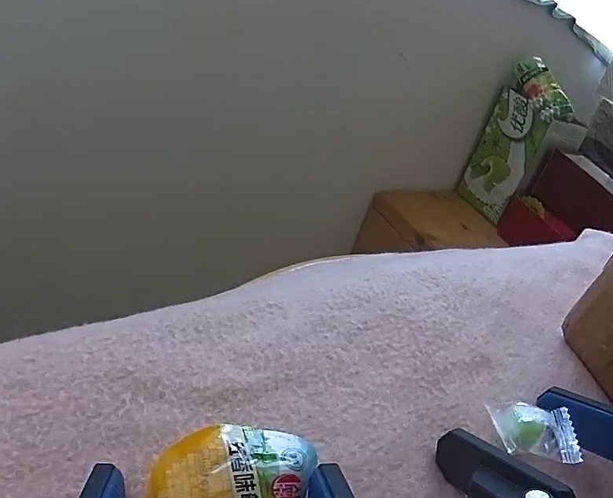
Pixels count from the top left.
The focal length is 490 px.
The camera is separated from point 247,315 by 17.2 cm.
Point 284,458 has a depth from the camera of 11.1 cm.
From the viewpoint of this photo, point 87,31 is 42.0 cm away.
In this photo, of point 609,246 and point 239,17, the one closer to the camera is point 609,246.
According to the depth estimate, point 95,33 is 42.6 cm from the camera.
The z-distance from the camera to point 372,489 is 13.0 cm.
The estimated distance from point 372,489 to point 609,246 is 33.2 cm.
